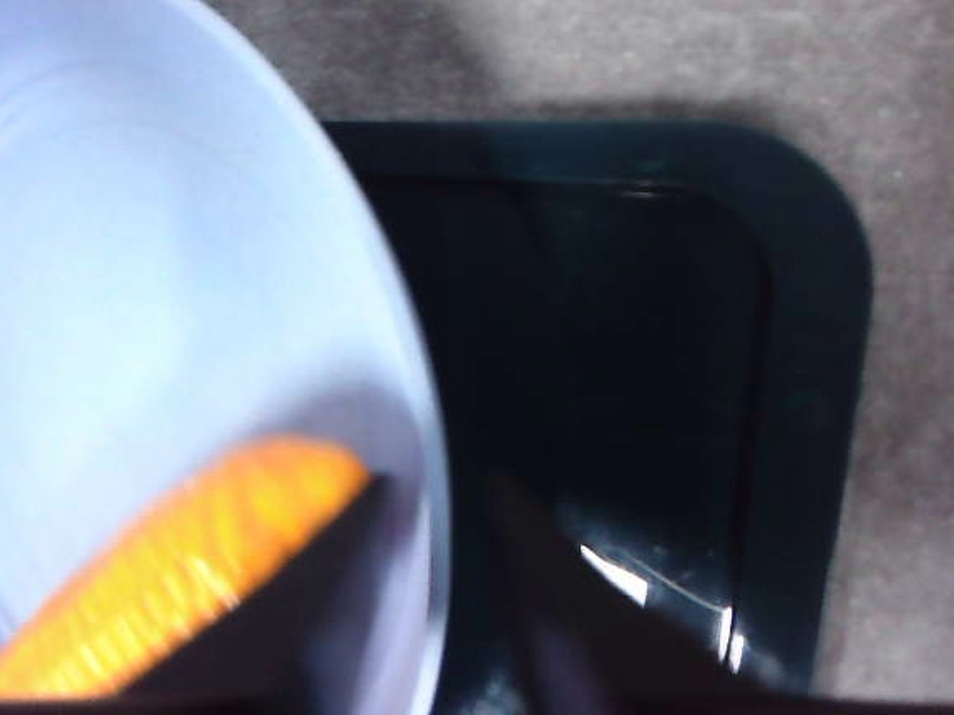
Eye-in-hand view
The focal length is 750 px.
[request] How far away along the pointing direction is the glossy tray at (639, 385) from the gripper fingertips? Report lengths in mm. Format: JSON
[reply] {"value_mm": 5}
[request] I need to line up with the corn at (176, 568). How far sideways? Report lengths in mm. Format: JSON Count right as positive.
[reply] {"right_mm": -40}
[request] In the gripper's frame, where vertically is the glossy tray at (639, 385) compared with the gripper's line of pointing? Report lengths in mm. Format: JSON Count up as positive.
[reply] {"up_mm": 17}
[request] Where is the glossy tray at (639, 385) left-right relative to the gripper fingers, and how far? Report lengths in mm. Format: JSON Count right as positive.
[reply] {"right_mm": 32}
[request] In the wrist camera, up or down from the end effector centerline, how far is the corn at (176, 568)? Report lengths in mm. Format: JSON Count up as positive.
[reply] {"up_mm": -5}
